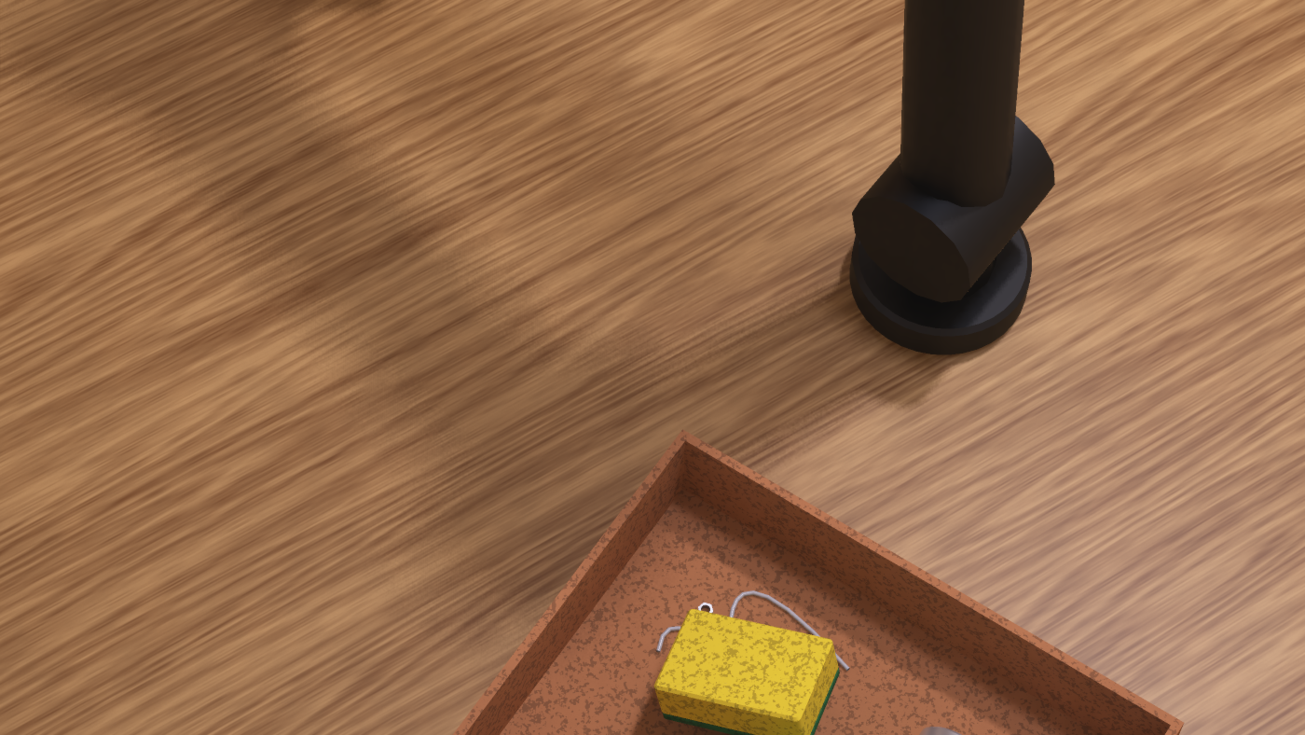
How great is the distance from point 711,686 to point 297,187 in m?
0.549

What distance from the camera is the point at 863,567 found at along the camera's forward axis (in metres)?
2.098

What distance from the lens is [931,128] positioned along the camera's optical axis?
2.050m

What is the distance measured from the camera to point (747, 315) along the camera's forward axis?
2.250 meters

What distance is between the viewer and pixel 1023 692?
209.7cm

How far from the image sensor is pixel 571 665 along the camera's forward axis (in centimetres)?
210.0

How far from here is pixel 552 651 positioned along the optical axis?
6.837 ft

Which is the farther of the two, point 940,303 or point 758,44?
point 758,44

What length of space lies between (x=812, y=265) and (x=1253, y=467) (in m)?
0.360

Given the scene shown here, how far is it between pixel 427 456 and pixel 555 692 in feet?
0.689

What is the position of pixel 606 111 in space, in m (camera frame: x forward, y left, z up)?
(2.341, 0.036, 0.199)

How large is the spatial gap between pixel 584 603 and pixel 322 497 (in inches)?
8.46

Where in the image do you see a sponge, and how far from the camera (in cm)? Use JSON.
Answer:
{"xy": [746, 677], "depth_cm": 201.6}

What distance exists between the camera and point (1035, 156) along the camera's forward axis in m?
2.149

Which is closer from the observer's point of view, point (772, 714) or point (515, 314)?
point (772, 714)

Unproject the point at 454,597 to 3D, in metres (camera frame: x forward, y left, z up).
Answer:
(2.128, 0.140, -0.162)

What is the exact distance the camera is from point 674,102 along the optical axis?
234.7 centimetres
